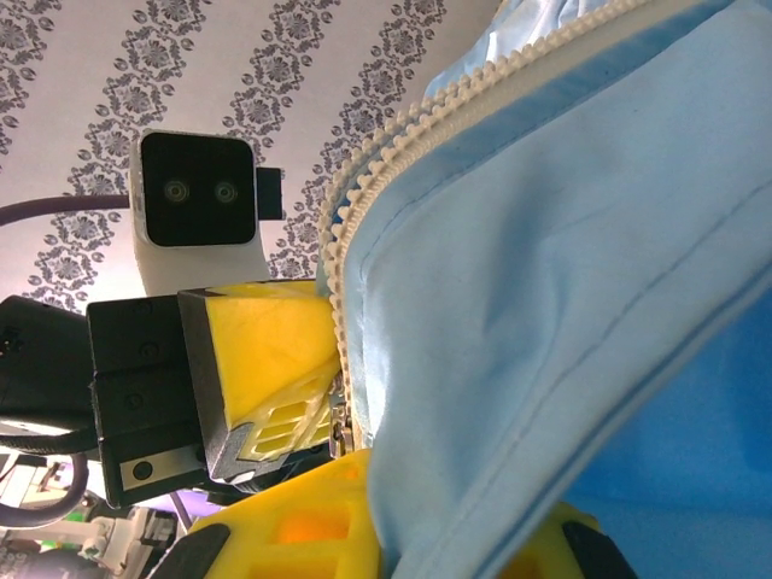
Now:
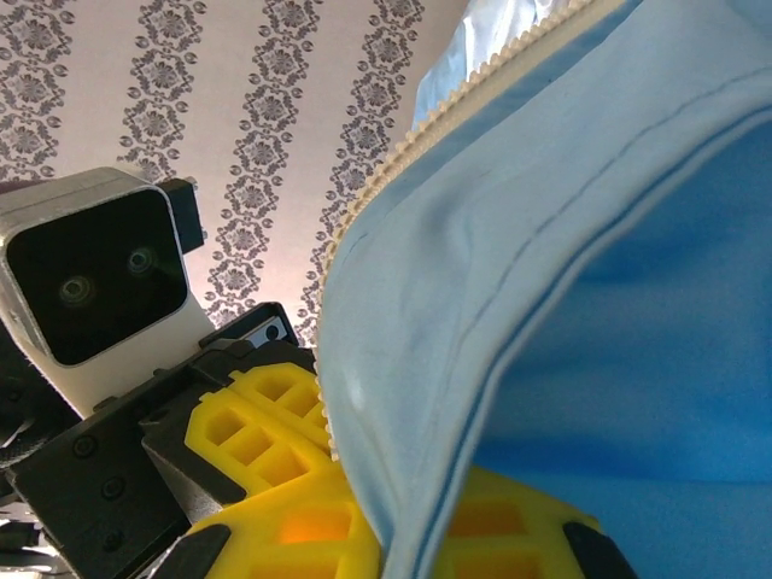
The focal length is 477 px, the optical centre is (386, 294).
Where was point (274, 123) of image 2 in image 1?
[277, 85]
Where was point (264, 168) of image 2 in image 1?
[258, 126]
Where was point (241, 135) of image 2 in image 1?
[242, 88]
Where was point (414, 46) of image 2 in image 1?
[429, 45]
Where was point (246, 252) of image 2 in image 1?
hidden
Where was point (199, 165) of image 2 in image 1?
[192, 108]
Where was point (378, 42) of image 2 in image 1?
[395, 32]
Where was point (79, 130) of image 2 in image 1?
[71, 39]
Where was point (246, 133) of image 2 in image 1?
[247, 87]
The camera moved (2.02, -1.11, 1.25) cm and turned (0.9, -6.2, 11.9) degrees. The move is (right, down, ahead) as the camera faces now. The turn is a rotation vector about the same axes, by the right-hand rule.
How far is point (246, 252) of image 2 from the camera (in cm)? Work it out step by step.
In image 1: hidden, so can't triangulate
Depth: about 66.3 cm
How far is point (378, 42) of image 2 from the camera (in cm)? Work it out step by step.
In image 1: (395, 32)
Lens distortion: small
With the camera's turn undone = (395, 32) rotated by (-0.9, 6.2, -11.9) degrees = (393, 40)
Parallax in x = 393 - 378 = 15 px
Pixels from centre = 393 - 386 = 7 px
Depth = (focal length * move right - pixels from centre * move ahead) / parallax = (477 * 2.02 - 7 * 1.25) / 15 = (963.54 - 8.75) / 15 = 954.79 / 15 = 63.7 cm
